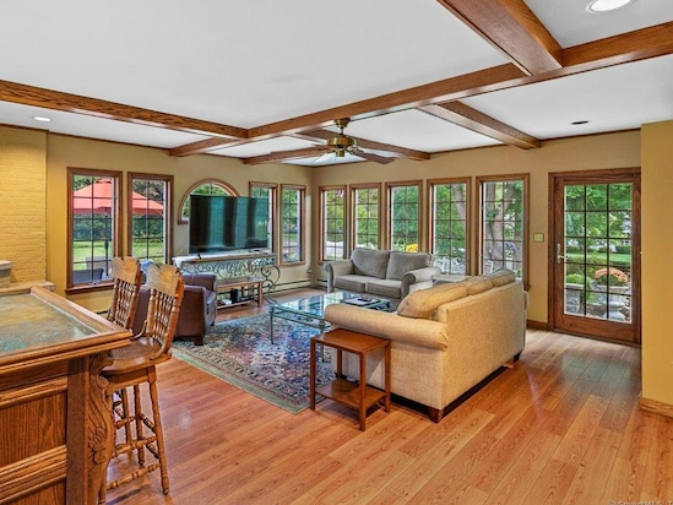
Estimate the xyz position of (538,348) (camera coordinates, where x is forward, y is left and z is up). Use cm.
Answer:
(487, -232, -111)

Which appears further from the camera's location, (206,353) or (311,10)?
(206,353)

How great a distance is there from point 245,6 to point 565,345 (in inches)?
193

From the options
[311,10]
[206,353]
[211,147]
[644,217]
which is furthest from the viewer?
[211,147]

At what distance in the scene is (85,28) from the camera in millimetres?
2331

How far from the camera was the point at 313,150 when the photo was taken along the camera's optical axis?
6243 millimetres

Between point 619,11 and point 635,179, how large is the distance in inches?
136

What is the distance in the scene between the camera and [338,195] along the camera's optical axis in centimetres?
837

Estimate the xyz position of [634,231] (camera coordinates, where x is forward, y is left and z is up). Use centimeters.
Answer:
(501, -350, 25)

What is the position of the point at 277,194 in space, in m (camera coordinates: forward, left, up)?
(8.04, 1.15, 1.13)

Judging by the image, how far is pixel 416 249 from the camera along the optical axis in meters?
7.14

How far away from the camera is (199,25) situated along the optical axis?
7.52 ft

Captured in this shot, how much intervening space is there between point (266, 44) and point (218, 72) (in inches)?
26.6

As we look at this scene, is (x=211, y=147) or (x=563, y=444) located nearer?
(x=563, y=444)

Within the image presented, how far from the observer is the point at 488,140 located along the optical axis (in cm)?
578

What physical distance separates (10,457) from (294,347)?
3.45 metres

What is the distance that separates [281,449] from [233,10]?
2.58 m

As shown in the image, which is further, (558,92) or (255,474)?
(558,92)

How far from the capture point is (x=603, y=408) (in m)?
3.32

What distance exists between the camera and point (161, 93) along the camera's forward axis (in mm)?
3582

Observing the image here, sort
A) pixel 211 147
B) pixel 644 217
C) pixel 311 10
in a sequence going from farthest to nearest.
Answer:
1. pixel 211 147
2. pixel 644 217
3. pixel 311 10

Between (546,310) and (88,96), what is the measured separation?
19.2 feet

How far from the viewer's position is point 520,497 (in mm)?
2258
